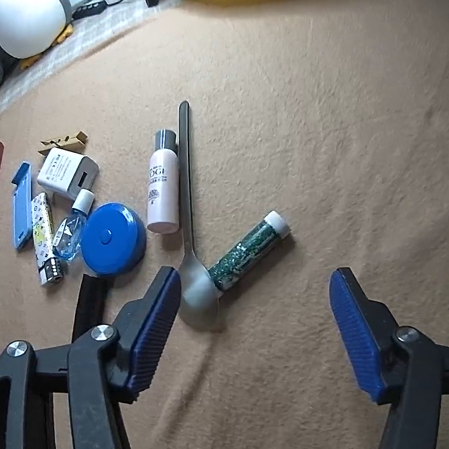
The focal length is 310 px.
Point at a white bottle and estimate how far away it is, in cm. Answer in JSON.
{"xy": [163, 190], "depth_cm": 18.8}
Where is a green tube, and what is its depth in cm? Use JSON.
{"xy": [252, 248], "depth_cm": 16.9}
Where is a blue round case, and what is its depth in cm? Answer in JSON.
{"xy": [113, 238], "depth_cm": 18.9}
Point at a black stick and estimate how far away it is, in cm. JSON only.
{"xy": [90, 303], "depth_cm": 17.6}
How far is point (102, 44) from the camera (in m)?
0.308
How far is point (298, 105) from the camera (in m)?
0.216
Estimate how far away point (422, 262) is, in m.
0.158
